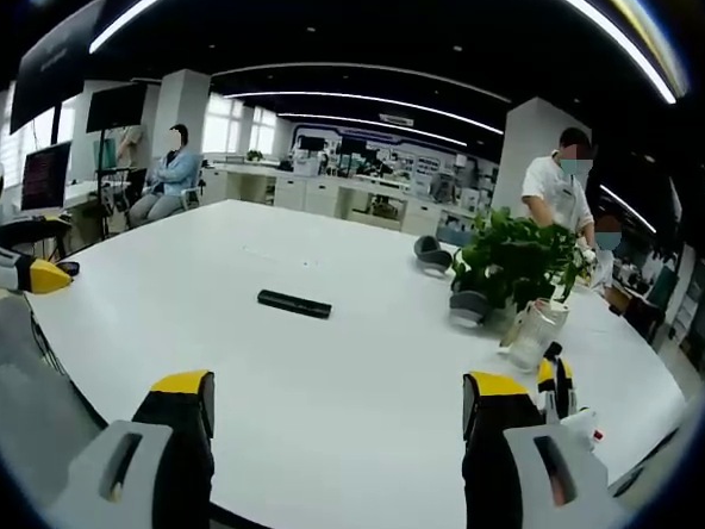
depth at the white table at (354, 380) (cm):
34.7
